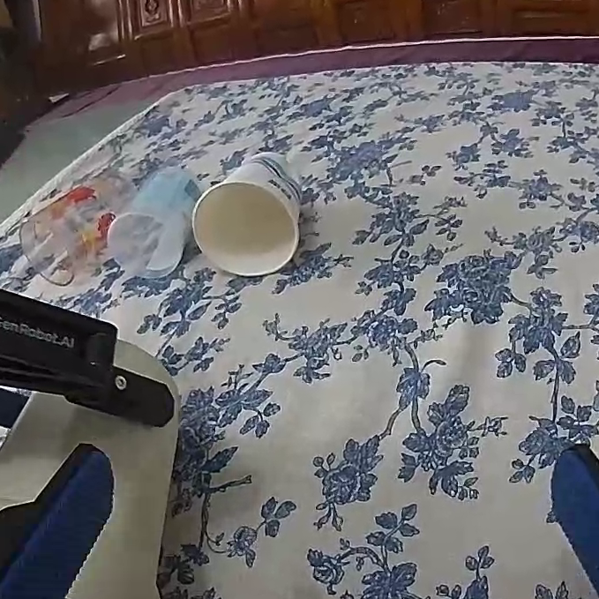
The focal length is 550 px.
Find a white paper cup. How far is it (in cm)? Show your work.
Pixel: (244, 217)
Endpoints: (223, 180), (287, 262)
Size in the image = √((287 - 223)² + (262 - 180)²) = 104 px
True size ≈ 6.9 cm
Distance = focal length · true size / size in the image = 550 · 6.9 / 104 = 36.5 cm
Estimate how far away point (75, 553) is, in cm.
9.4
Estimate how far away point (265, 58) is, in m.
1.363
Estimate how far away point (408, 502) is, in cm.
21.8
